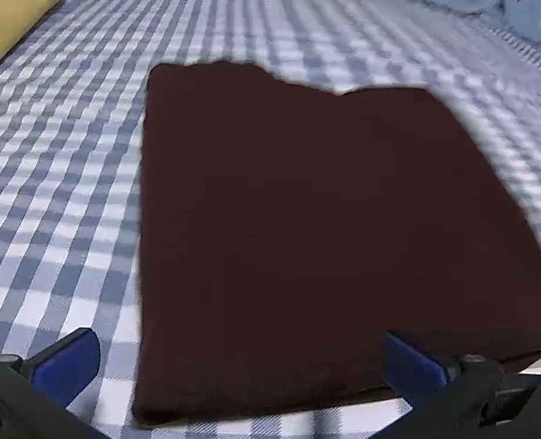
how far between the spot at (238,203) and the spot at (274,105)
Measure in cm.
about 14.0 cm
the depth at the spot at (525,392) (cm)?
about 8.2 cm
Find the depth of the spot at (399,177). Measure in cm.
about 32.5 cm
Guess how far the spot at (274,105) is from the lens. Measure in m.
about 0.387 m
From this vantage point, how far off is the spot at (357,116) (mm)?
about 388 mm
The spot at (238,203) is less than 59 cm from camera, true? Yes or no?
yes
